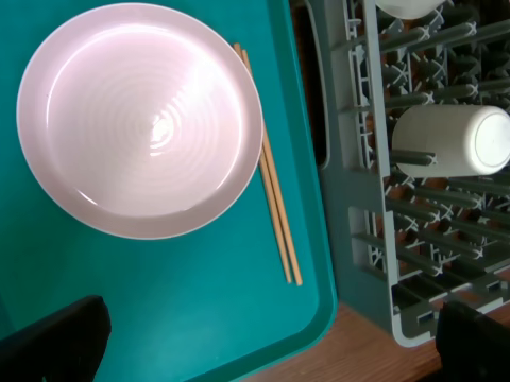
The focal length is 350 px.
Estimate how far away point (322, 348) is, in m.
0.395
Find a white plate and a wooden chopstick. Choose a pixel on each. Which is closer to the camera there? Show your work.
White plate: pixel (139, 111), depth: about 28.7 cm
Wooden chopstick: pixel (271, 184), depth: about 33.9 cm
Depths: 28.7 < 33.9
Closer: white plate
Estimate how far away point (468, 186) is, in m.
0.392
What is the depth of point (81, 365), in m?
0.083
